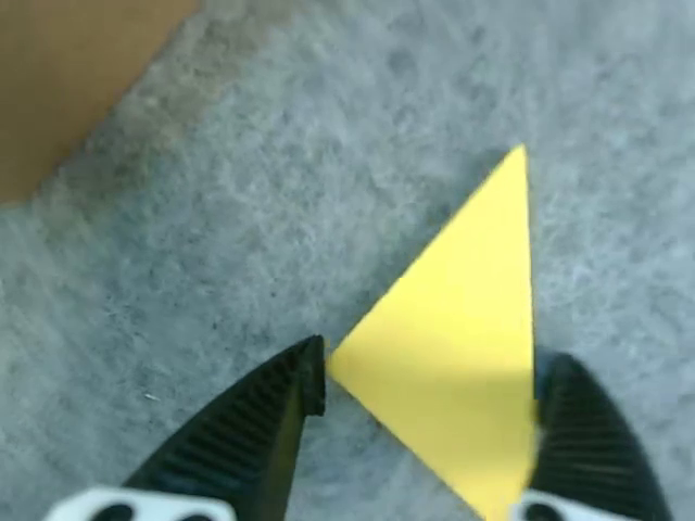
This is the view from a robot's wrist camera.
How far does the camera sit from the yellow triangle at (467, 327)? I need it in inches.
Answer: 4.4 in.
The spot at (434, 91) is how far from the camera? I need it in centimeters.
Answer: 11.6 cm.
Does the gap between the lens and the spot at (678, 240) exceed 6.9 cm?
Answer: Yes.
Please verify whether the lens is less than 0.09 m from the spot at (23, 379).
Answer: No.
